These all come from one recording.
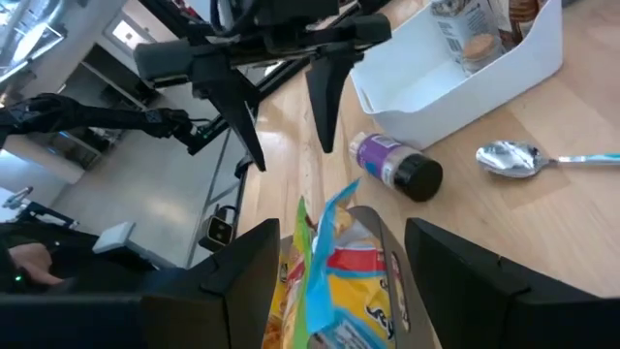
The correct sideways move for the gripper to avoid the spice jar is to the left.
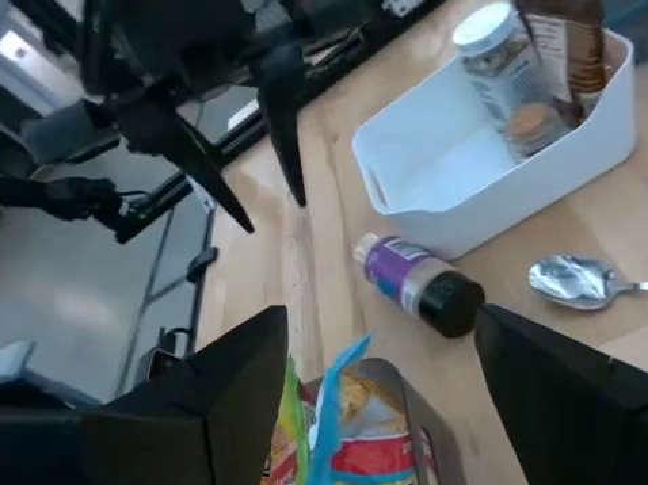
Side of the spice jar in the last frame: right.
